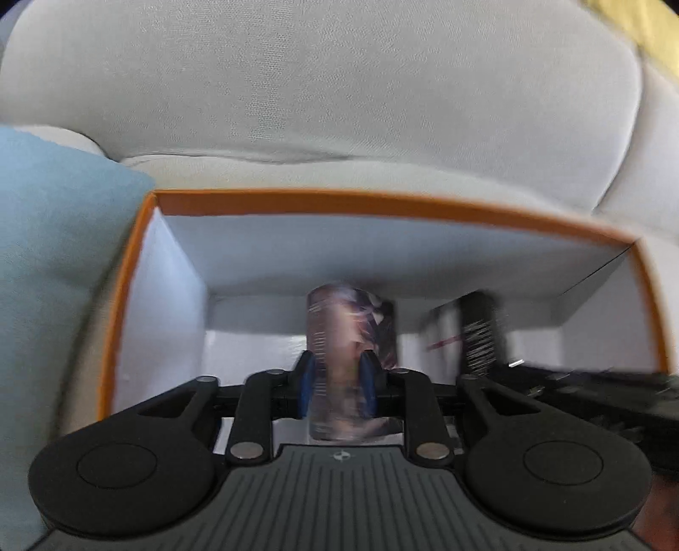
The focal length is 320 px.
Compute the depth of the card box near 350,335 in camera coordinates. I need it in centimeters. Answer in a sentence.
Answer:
The estimated depth of the card box near 350,335 from the camera is 16.2 centimeters.
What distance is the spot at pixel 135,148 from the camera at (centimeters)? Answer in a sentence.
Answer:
The z-distance from the camera to the spot at pixel 135,148 is 28.0 centimeters.
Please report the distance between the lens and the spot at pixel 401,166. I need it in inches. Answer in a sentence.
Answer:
In this image, the depth of the spot at pixel 401,166 is roughly 12.6 inches.
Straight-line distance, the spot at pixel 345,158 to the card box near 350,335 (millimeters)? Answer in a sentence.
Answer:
As the crow flies, the spot at pixel 345,158 to the card box near 350,335 is 220 millimeters.
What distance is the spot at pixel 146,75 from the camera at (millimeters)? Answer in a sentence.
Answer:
Relative to the camera, the spot at pixel 146,75 sits at a depth of 221 millimeters.
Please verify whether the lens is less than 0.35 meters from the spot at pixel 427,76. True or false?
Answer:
True.
